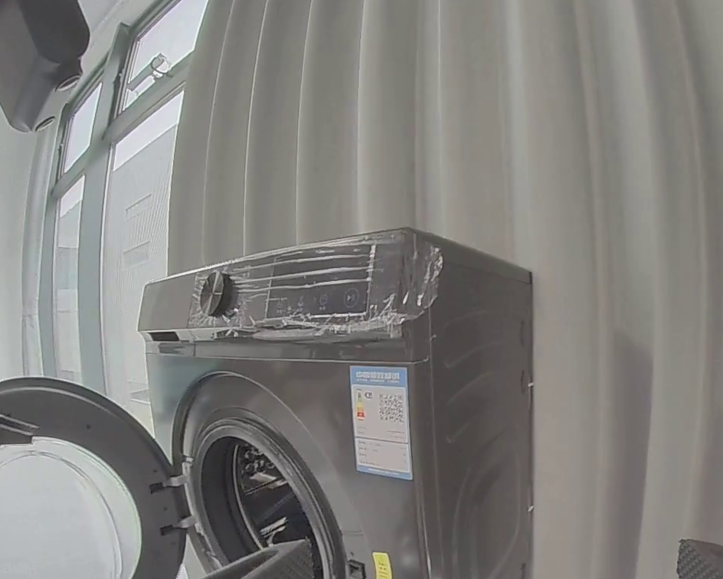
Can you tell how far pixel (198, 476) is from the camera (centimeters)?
61.9cm
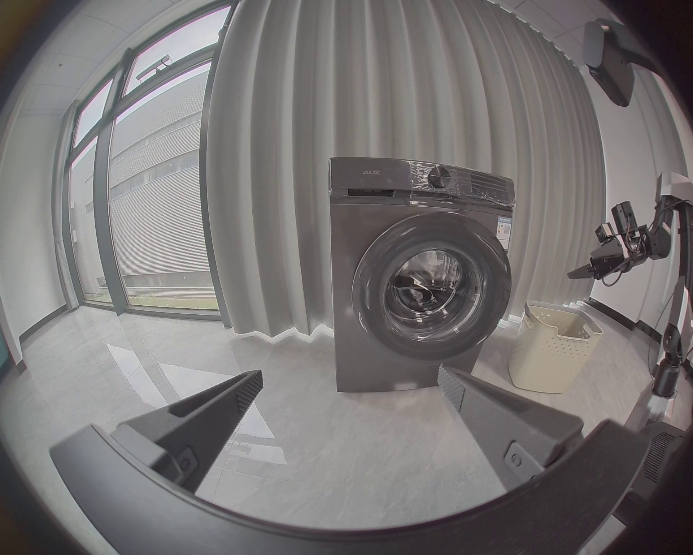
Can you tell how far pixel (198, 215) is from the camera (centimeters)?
104.0cm
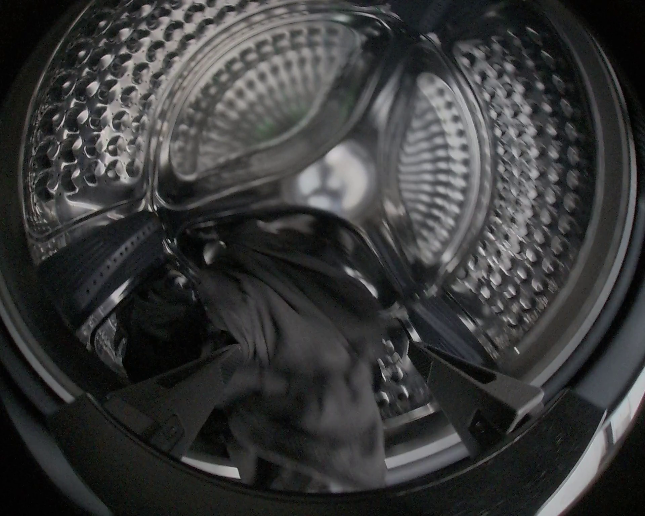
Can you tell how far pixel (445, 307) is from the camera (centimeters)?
23.6cm
